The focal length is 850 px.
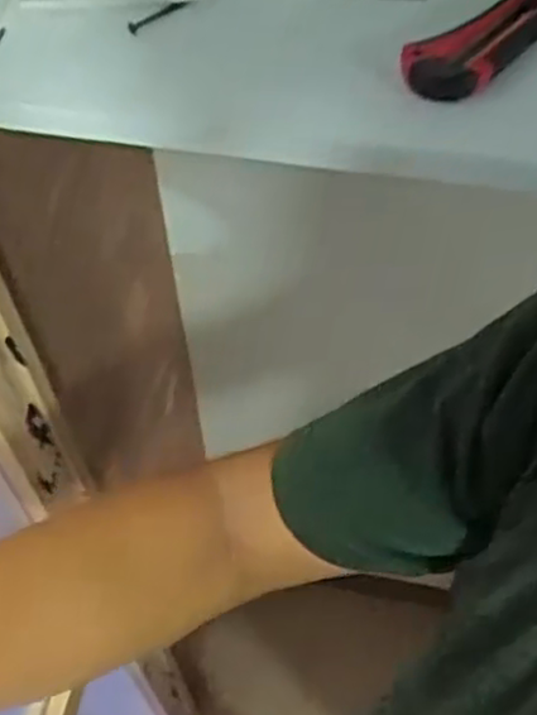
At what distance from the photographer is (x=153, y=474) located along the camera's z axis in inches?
48.10

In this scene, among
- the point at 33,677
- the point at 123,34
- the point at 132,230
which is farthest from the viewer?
the point at 132,230

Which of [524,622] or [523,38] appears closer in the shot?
[524,622]

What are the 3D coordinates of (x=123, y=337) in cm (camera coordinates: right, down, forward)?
(-17.5, -2.1, 103.4)

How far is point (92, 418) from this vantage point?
1.06 meters

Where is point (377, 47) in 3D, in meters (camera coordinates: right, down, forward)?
(0.060, -0.171, 0.517)

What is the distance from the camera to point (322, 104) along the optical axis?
49.7 cm

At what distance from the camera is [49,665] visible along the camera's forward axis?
1.168 feet

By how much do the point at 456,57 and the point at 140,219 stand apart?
498 mm

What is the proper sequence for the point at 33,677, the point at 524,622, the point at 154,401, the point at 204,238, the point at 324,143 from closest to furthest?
the point at 524,622 < the point at 33,677 < the point at 324,143 < the point at 204,238 < the point at 154,401

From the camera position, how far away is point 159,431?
1.20 meters

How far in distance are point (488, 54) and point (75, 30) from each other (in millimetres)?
236

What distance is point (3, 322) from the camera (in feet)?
2.07

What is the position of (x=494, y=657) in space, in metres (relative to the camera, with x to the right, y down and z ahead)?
(0.075, 0.100, 0.277)

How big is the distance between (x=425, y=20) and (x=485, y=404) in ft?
0.96

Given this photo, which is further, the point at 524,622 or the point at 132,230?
the point at 132,230

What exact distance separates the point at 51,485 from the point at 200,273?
16.86 inches

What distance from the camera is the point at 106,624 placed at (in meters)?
0.37

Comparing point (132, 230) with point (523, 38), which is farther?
point (132, 230)

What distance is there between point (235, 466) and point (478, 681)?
176mm

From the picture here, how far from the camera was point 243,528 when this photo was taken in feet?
1.32

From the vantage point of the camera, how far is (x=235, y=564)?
0.40 metres

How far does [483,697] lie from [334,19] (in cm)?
40.0
